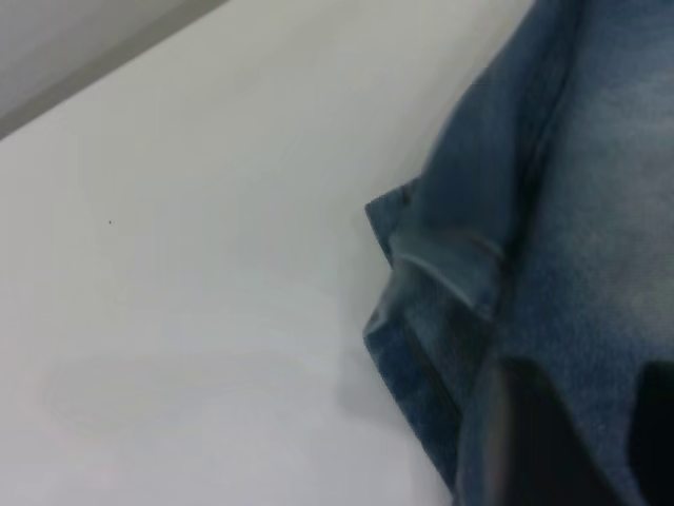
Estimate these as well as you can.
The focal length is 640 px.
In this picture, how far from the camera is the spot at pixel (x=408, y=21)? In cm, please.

It's 24cm away.

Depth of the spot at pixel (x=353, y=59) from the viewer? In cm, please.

24cm from the camera.

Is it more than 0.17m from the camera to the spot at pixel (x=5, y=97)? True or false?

true

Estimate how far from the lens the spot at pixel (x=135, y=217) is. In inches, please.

Around 11in.

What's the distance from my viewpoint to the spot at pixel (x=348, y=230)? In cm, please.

Roughly 25cm from the viewpoint.

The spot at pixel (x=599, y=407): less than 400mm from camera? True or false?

true

